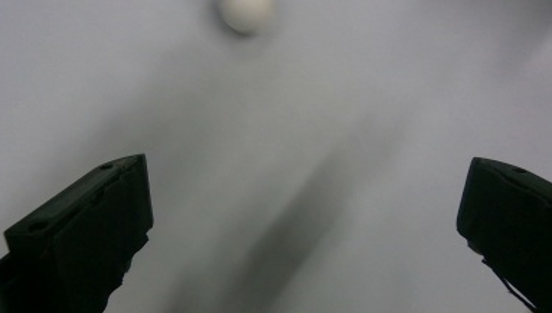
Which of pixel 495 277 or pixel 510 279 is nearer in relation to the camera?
pixel 510 279

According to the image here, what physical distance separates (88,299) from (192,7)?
0.476 feet

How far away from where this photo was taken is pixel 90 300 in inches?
2.53

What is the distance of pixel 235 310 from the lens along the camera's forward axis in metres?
0.147

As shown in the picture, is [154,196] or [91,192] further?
[154,196]

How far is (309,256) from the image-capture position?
153 mm

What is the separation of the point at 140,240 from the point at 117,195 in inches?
0.62

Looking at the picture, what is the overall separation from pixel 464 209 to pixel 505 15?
15.7cm

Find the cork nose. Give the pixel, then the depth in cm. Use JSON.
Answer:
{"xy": [245, 6], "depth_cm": 14.2}

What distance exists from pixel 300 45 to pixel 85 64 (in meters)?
0.109

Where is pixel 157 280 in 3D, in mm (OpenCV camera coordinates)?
(-55, 58, 146)

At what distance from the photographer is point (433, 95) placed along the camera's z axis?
16.9cm

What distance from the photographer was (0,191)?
5.65 inches

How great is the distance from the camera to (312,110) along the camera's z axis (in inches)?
6.38

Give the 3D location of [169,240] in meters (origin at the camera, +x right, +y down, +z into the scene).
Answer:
(-0.051, 0.040, 0.148)

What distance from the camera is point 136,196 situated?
0.080m

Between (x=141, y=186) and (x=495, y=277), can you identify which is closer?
(x=141, y=186)

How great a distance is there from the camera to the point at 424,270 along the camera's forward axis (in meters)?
0.157
